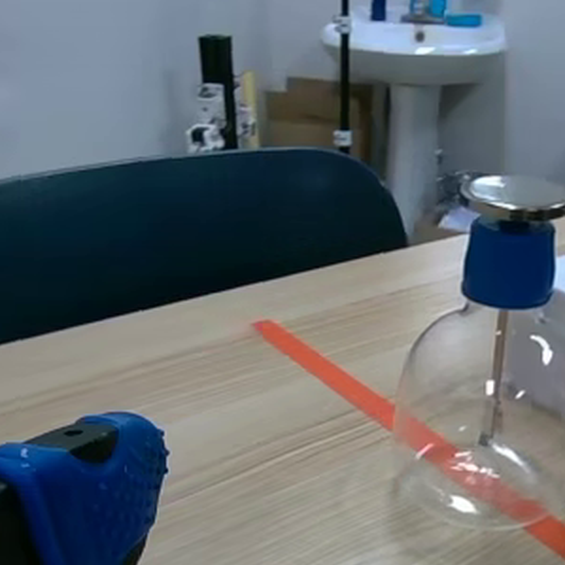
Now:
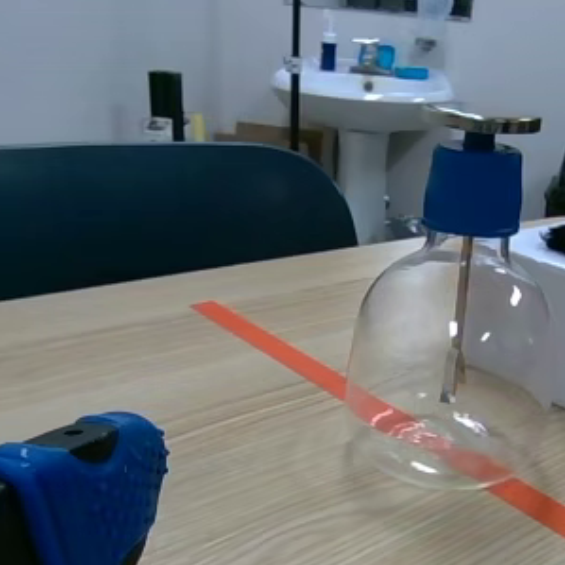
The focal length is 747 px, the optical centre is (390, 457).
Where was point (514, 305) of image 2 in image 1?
[547, 364]
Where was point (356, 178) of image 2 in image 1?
[407, 135]
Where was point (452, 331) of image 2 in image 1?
[489, 389]
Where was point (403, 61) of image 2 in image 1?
[455, 7]
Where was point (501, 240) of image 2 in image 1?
[535, 309]
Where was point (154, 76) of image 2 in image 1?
[204, 41]
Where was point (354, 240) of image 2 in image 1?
[403, 239]
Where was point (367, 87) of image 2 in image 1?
[418, 38]
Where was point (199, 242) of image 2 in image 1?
[254, 252]
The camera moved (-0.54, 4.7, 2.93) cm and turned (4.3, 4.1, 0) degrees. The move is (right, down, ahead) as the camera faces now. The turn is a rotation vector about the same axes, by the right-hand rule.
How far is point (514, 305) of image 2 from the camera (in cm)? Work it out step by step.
In image 1: (547, 364)
Lens distortion: small
Corrected for the turn = (547, 364) rotated by (-4.3, -4.1, 0) degrees = (491, 421)
Shift in y = 421 − 305 = 116 px
Pixels from centre = 421 − 457 = -36 px
Depth = (focal length × move down − pixels from centre × move ahead) ÷ shift = (747 × 4.7 − (-36) × 2.93) ÷ 116 = (3510.9 − (-105.48)) ÷ 116 = 3616.38 ÷ 116 = 31.2 cm
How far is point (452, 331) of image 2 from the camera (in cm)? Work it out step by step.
In image 1: (489, 389)
Lens distortion: small
Corrected for the turn = (489, 389) rotated by (-4.3, -4.1, 0) degrees = (435, 446)
Shift in y = 446 − 331 = 115 px
Pixels from centre = 446 − 457 = -11 px
Depth = (focal length × move down − pixels from centre × move ahead) ÷ shift = (747 × 4.7 − (-11) × 2.93) ÷ 115 = (3510.9 − (-32.23)) ÷ 115 = 3543.13 ÷ 115 = 30.8 cm
